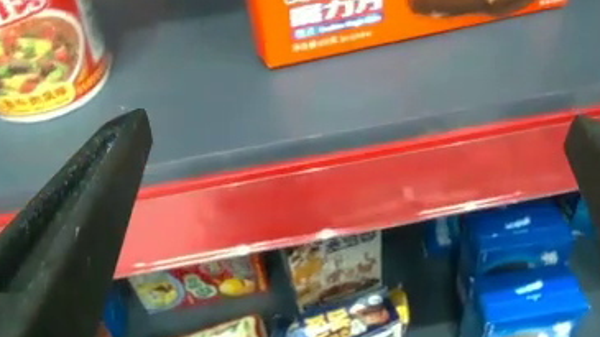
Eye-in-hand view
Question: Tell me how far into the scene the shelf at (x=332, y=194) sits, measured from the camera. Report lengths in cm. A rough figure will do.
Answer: 25 cm

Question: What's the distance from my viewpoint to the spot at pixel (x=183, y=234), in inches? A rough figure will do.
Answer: 10 in

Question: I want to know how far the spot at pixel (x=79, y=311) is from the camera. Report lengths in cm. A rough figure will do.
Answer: 9 cm

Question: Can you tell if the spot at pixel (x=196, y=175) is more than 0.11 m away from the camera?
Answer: yes

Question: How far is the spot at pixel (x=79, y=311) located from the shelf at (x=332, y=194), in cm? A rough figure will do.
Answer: 17 cm

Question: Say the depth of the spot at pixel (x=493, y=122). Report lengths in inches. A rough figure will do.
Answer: 10 in

